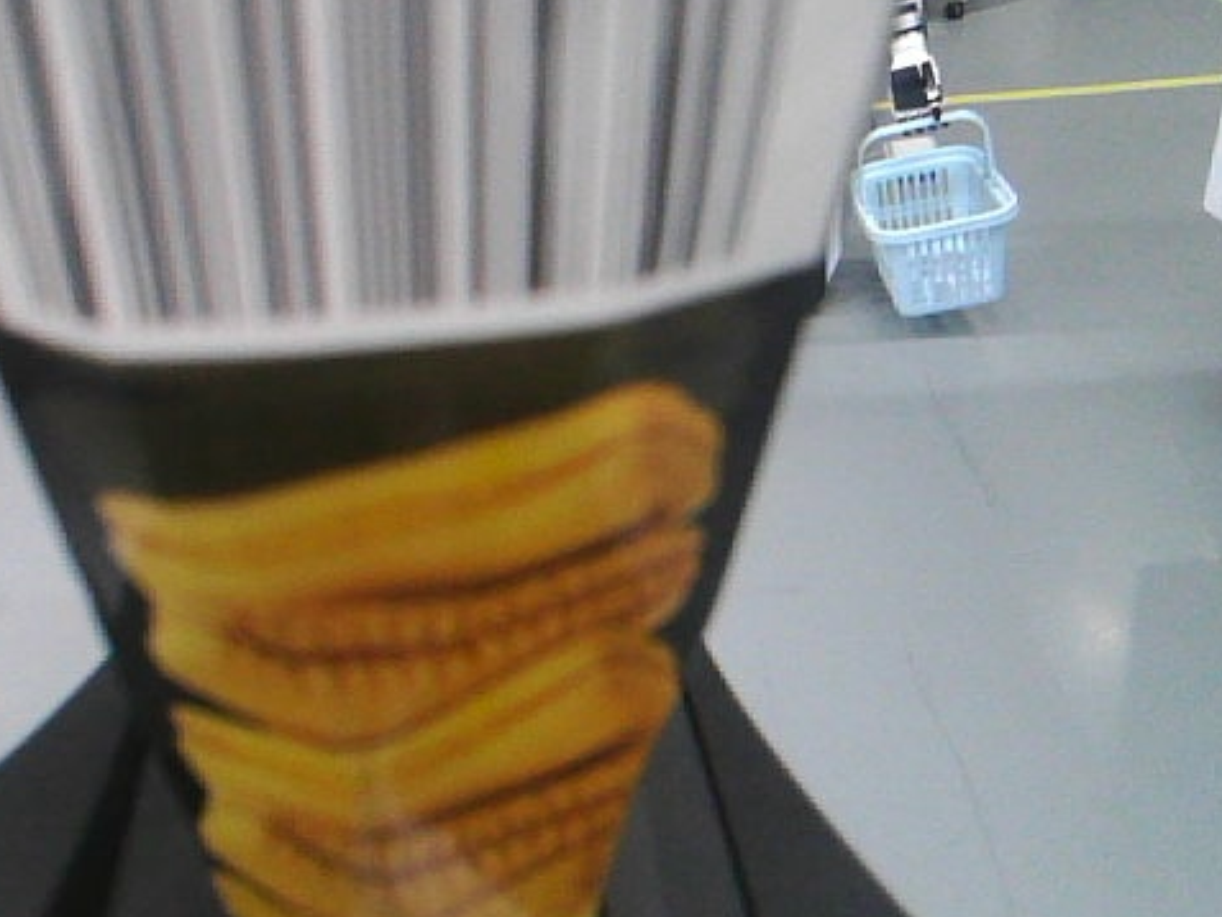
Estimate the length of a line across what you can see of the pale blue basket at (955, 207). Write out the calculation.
Real span ≈ 24.0 cm
Edge pixels: (869, 236), (1010, 189)
Apparent span = √((1010 − 869)² + (236 − 189)²) = 149 px
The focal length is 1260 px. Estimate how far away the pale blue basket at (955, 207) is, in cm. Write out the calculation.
Distance from the camera = focal length × real span / apparent span = 1260 × 24.0 / 149 = 203.0 cm
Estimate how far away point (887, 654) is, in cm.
149.0
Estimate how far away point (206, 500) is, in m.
0.064
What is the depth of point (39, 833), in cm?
8.3
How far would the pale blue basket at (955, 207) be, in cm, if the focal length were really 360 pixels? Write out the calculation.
Distance from the camera = focal length × real span / apparent span = 360 × 24.0 / 149 = 58.0 cm
